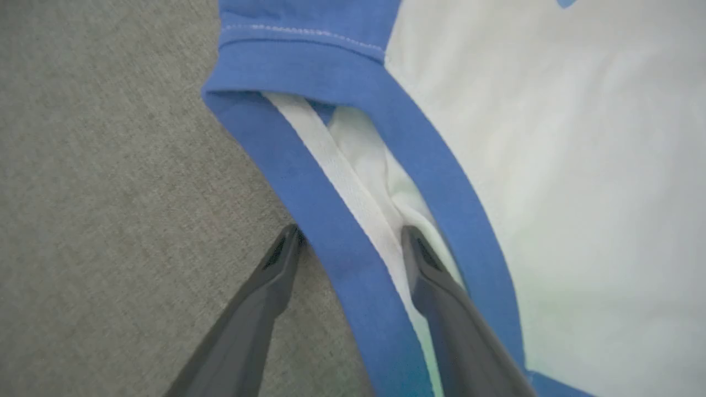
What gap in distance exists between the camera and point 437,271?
0.273ft

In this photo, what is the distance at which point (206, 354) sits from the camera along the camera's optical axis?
0.194ft

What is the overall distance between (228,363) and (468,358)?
0.053m

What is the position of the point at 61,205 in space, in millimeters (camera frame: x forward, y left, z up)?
(88, 98, -3)

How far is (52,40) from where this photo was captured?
0.300ft

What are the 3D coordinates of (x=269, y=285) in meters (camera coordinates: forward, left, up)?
(0.077, 0.023, -0.025)

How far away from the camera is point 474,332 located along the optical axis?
6.6 cm

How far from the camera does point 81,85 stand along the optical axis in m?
0.092

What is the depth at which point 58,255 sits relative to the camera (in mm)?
86

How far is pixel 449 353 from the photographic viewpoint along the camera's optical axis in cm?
6.5

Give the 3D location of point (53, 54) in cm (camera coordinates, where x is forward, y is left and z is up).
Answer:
(9.1, 10.8, 5.2)

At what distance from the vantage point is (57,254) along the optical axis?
0.086 meters

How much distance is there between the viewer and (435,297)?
3.04 inches

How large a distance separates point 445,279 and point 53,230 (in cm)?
12.9
